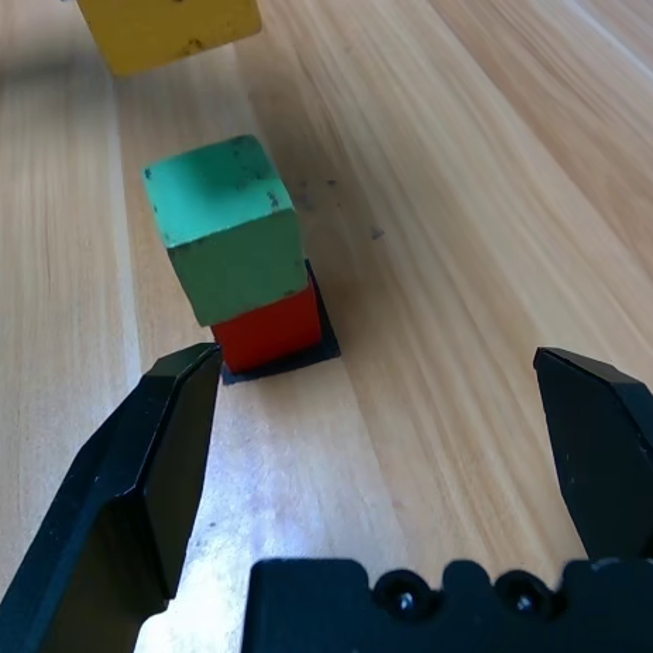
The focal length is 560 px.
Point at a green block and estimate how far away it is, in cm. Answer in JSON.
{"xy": [224, 215], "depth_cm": 15.8}
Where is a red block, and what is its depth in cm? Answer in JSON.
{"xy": [278, 330], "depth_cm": 20.5}
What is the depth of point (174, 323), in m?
0.229
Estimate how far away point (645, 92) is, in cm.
30.1
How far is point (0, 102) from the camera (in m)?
0.315
